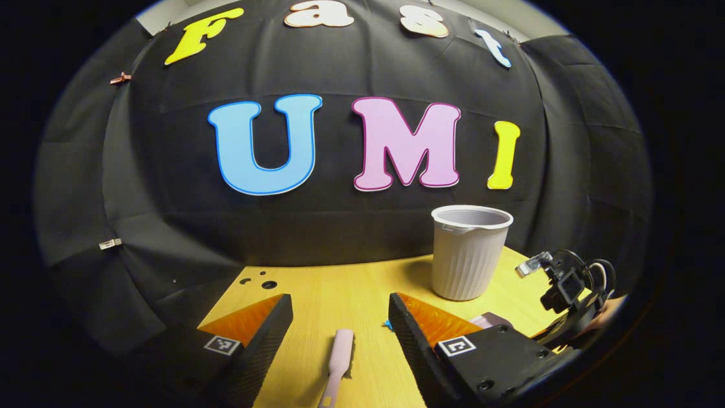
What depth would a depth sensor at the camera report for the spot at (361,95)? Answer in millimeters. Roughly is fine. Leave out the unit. 564
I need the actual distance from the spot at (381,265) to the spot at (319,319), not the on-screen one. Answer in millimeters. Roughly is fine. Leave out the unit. 372
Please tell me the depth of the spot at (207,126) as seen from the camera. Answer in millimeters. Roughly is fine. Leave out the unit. 463
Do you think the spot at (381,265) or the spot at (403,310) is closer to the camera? spot at (403,310)
